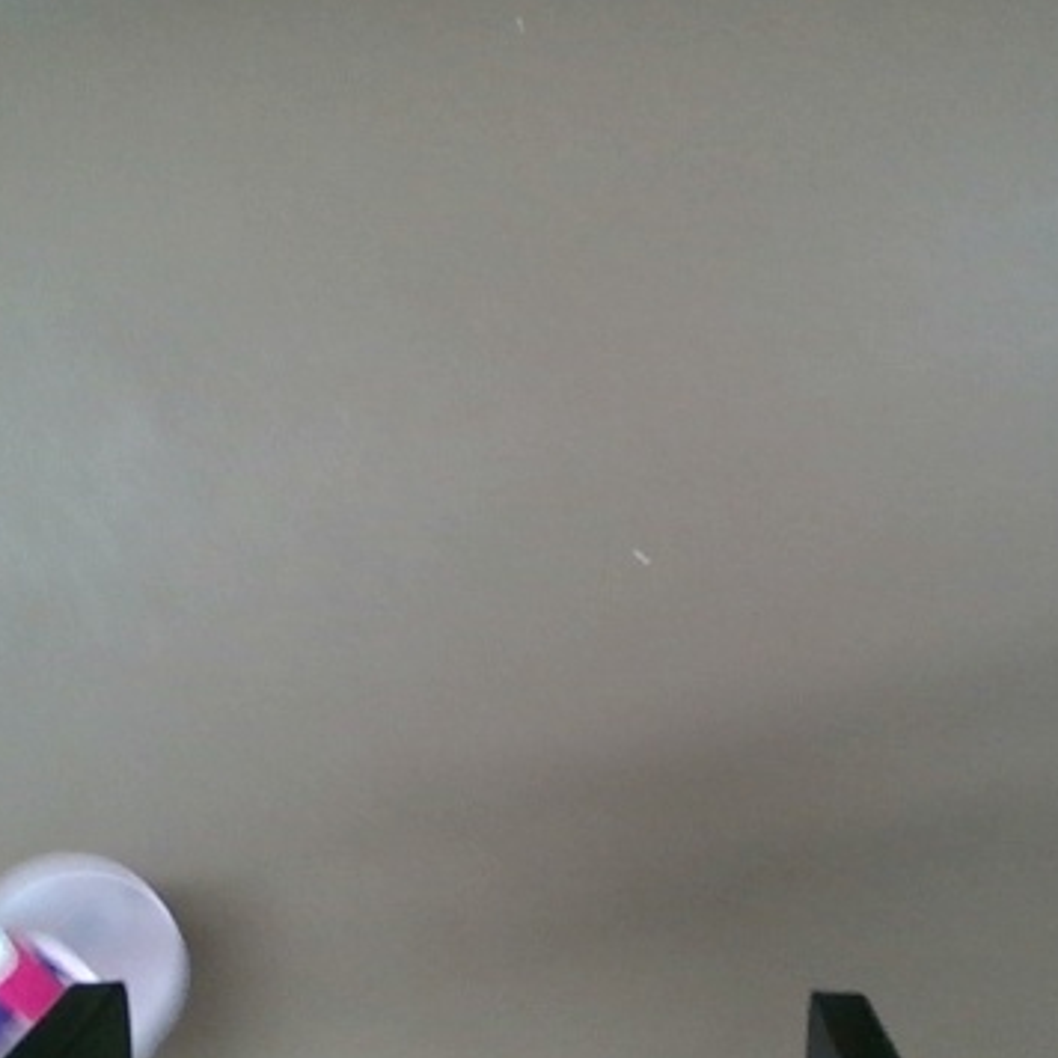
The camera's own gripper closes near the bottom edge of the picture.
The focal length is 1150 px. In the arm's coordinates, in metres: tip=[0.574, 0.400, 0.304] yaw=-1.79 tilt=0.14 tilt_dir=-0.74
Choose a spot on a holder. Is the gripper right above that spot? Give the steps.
Holder: at (87, 928)
Going straight down, the gripper lands at: (472, 745)
Offset right in the image: about -0.147 m
Offset up in the image: about -0.065 m
Image right, in the arm's axes = (cos(yaw), sin(yaw)) = (cos(-1.79), sin(-1.79)) = (-0.217, -0.976)
Image up, in the arm's axes = (-sin(yaw), cos(yaw)) = (0.976, -0.217)
Move = offset right * image right + offset up * image up = -0.147 * (-0.217, -0.976) + (-0.065) * (0.976, -0.217) = (-0.032, 0.158) m
Goal = tip + move = (0.574, 0.400) + (-0.032, 0.158) = (0.542, 0.558) m
Length of the move = sqrt((-0.032)^2 + 0.158^2) = 0.161 m
Lined up (within 0.02 m)? 0.161 >= 0.02, so no
